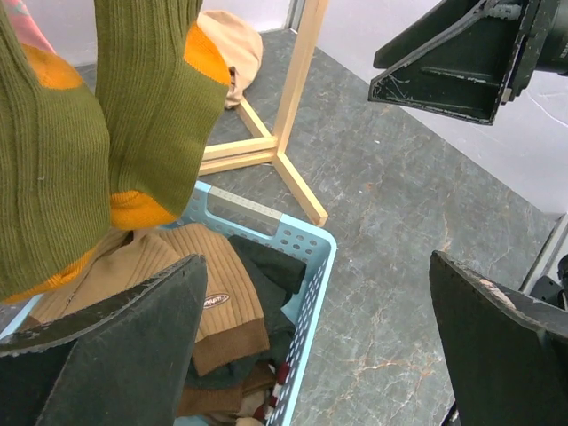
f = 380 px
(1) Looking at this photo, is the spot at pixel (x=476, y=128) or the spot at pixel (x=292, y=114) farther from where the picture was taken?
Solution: The spot at pixel (x=476, y=128)
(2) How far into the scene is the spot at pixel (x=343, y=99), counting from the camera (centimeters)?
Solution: 74.6 centimetres
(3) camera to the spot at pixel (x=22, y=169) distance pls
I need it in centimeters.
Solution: 20.6 centimetres
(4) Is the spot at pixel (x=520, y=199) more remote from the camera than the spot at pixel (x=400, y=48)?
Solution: Yes
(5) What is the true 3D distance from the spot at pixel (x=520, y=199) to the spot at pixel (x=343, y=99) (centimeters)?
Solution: 38.3 centimetres
